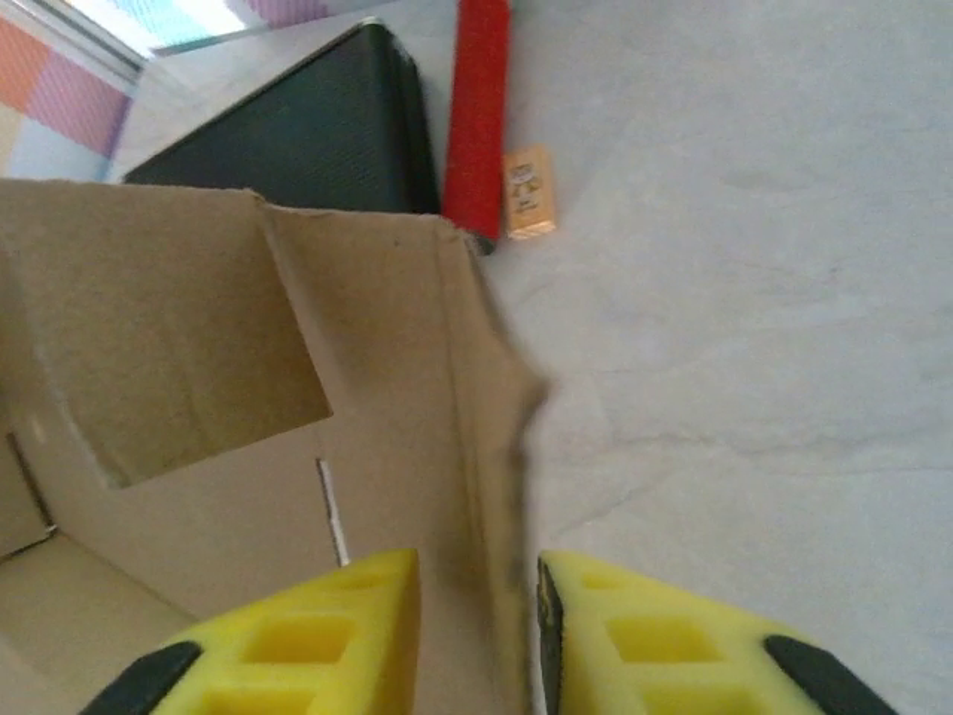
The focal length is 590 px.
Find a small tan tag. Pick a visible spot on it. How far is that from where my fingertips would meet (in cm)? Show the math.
Where the fingertips would meet: pixel (479, 580), depth: about 9.3 cm
Small tan tag: pixel (527, 191), depth: about 38.5 cm
Ahead = object depth - fingertip depth = 38.5 - 9.3 = 29.2 cm
Right of the fingertips: about 3.7 cm
Down from the fingertips: about -14.6 cm
Total distance = sqrt(ahead^2 + right^2 + down^2) = sqrt(29.2^2 + 3.7^2 + (-14.6)^2) = 32.9 cm
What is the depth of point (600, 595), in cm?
7.5
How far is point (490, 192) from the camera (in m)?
0.386
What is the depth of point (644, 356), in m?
0.339
